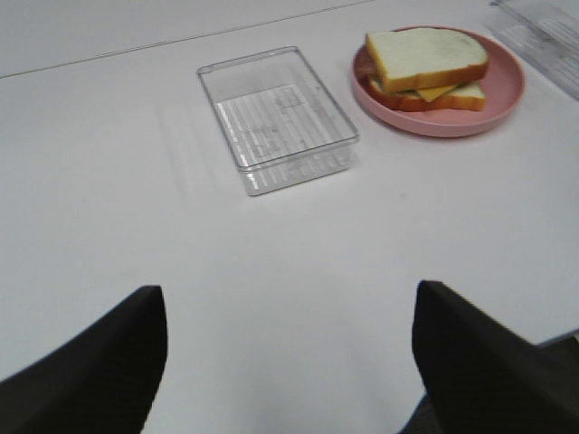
Pixel <481, 244> sits 426 mm from the camera.
Pixel <212, 259> sits 424 mm from the camera.
Pixel <359, 379> sits 348 mm from the camera.
Pixel <138, 242> sits 440 mm from the camera.
Pixel <415, 262> sits 415 mm from the camera.
Pixel <130, 162> sits 513 mm from the camera.
Pixel <130, 162> lies at a distance from pixel <212, 259> of about 171 mm.
